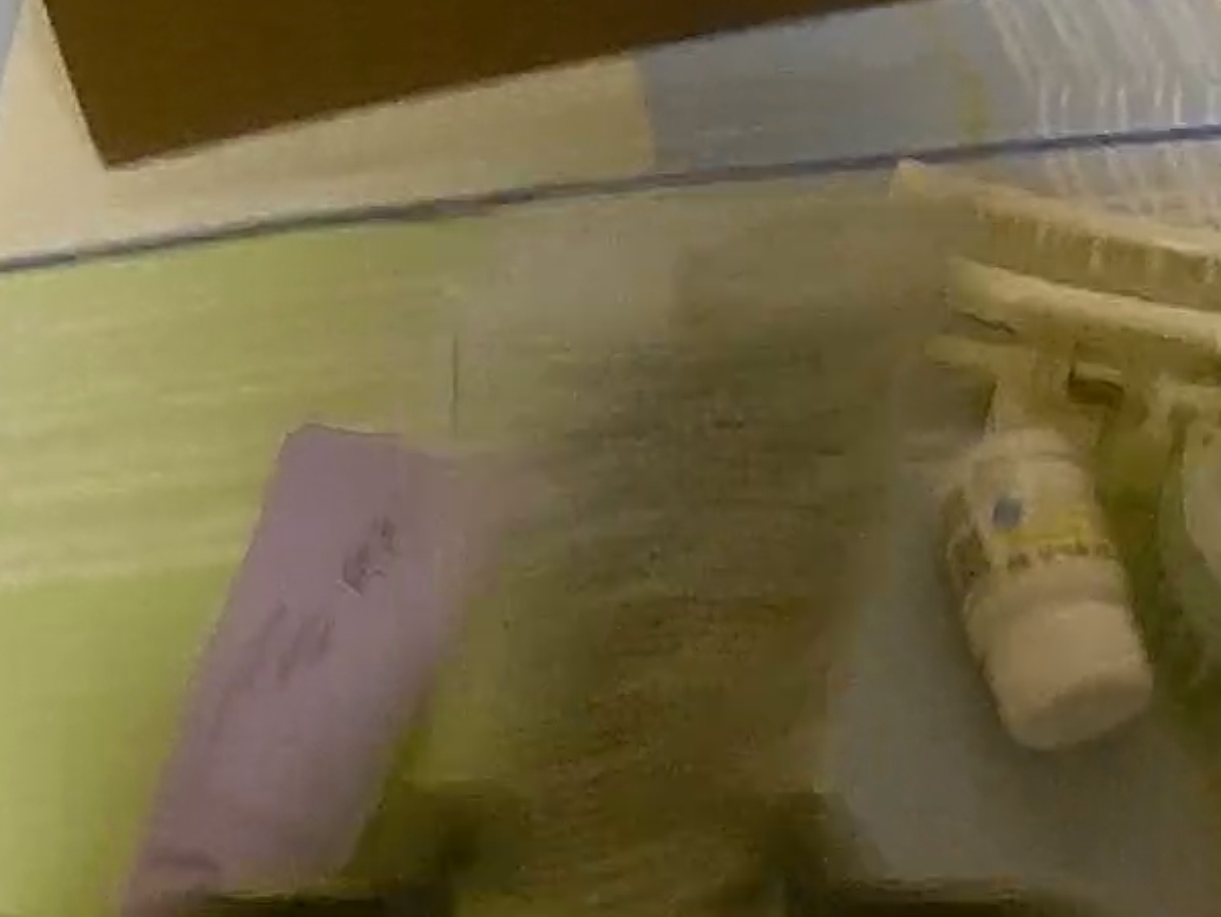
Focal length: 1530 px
Confirm or deny: the small white bottle at pixel x=1032, y=554 is wider than 1 centimeter.
Yes.
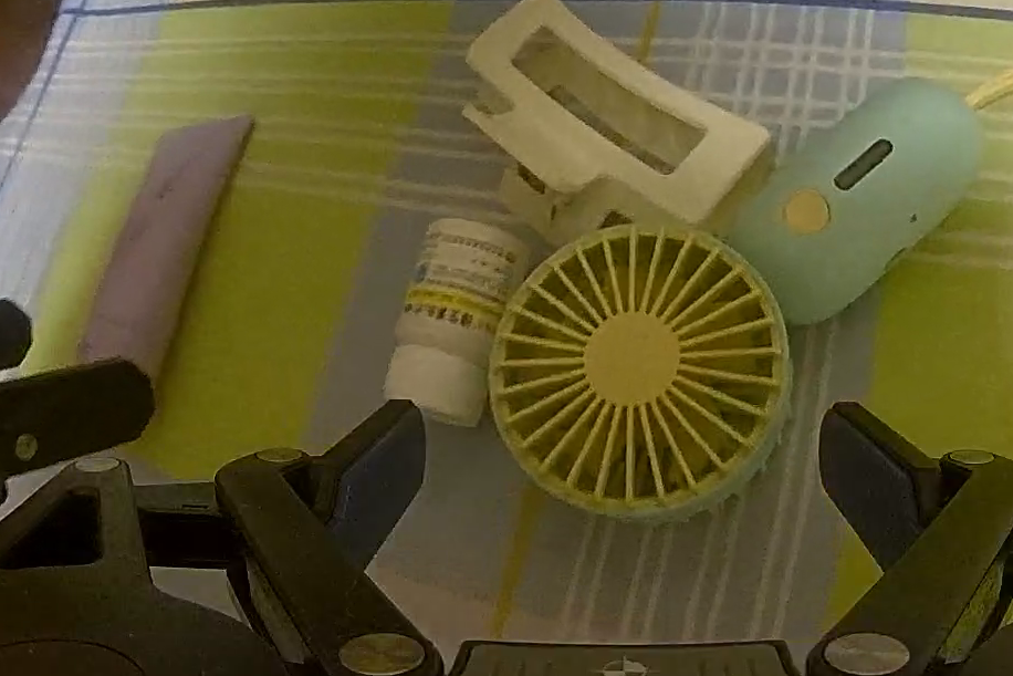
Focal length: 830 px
Confirm or deny: the small fan at pixel x=639, y=363 is wider than 10 centimeters.
No.
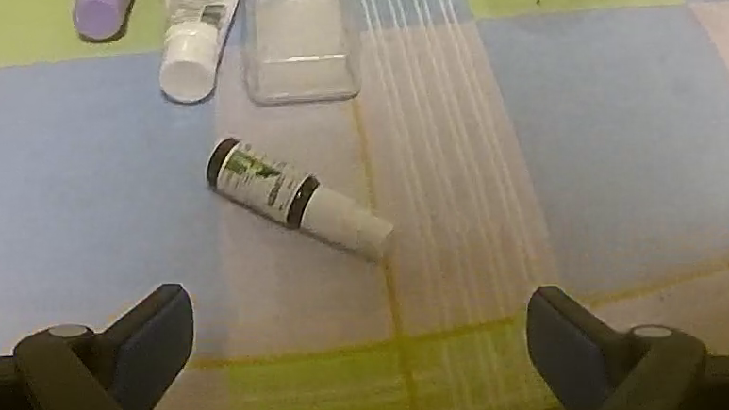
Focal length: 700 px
Confirm or deny: the small labelled bottle at pixel x=287, y=194 is wider than 1 centimeter.
Yes.
